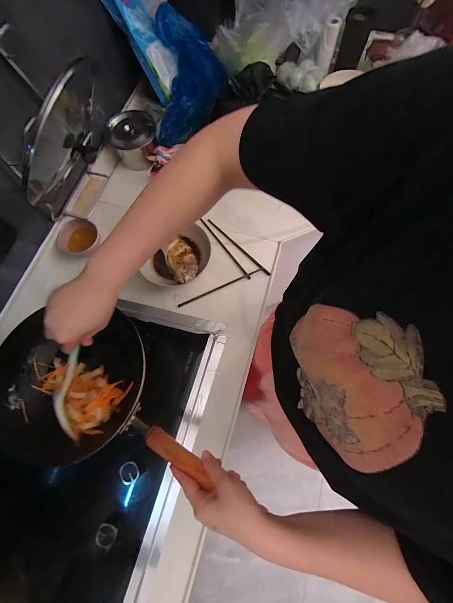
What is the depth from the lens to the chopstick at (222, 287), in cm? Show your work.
Opposite edges: (178, 304), (267, 271)
Real span across the view ≈ 25.4 cm
Apparent span = √((267 - 178)² + (304 - 271)²) = 95 px
Focal length ≈ 260 px
Distance from the camera = focal length × real span / apparent span = 260 × 25.4 / 95 = 69.5 cm
